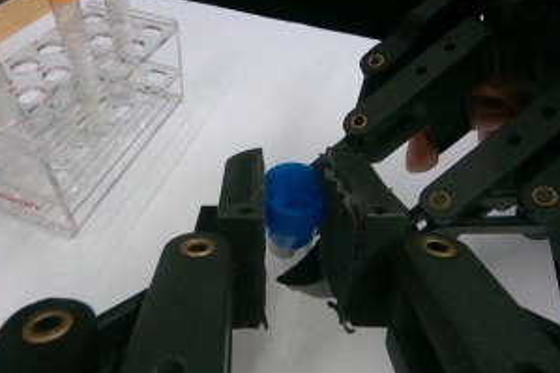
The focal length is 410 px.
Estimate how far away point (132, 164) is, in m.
0.297
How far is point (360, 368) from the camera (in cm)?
20.7
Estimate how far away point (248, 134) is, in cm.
32.8
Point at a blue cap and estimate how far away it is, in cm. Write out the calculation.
Pixel: (293, 203)
Endpoints: (294, 164), (294, 253)
Size in the image = 253 − 164 = 89 px
Physical size ≈ 2.2 cm
Depth = focal length × physical size / size in the image = 410 × 2.2 / 89 = 10.1 cm
